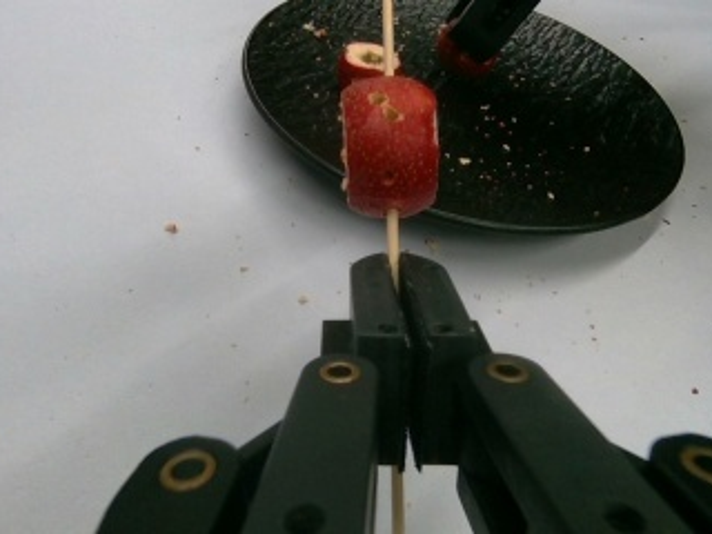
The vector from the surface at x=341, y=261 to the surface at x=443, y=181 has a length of 55mm.
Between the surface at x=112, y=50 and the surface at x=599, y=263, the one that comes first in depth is the surface at x=599, y=263.
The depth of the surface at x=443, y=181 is 195mm.
